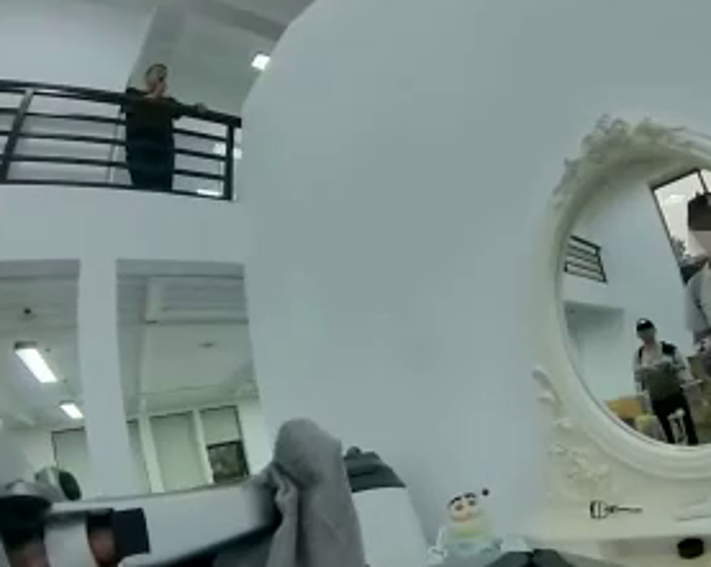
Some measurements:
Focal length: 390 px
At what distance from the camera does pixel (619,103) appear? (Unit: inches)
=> Its depth is about 25.3 in.
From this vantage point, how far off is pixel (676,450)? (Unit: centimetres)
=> About 48.1 cm.
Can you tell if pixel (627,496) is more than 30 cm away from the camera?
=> yep
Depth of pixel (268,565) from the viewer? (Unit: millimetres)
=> Close to 168 mm.
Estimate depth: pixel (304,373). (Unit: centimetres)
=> About 180.8 cm.
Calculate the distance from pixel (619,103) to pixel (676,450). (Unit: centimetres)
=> They're about 70.6 cm apart.
